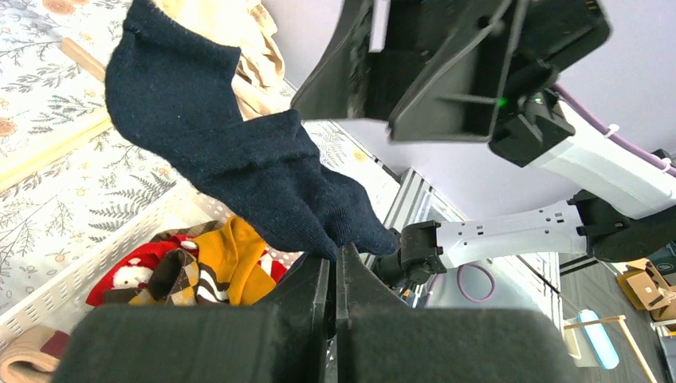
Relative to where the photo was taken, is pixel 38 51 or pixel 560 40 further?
pixel 38 51

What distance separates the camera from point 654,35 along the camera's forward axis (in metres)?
0.545

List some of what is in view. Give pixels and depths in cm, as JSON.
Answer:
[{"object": "sock", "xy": [238, 159], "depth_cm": 11.1}]

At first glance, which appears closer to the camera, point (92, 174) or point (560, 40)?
point (560, 40)

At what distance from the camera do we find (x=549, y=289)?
96.8 cm

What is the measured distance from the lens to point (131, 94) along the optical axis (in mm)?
106

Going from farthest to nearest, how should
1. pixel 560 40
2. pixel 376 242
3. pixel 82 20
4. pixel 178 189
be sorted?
pixel 82 20
pixel 178 189
pixel 560 40
pixel 376 242

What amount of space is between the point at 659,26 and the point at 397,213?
1.757 feet

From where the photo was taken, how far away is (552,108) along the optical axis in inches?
12.48

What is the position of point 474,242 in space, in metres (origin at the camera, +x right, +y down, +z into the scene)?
(0.202, 0.072, 0.513)

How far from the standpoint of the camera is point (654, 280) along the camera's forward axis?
3267 mm

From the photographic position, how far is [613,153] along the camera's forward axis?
0.342m

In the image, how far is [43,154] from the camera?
1.353ft

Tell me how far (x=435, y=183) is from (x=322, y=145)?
32.6 cm

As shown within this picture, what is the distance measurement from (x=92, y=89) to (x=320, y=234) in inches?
22.59

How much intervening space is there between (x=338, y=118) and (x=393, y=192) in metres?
0.574

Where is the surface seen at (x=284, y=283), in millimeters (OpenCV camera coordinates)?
(-15, 23, 90)

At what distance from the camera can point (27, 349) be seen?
303 mm
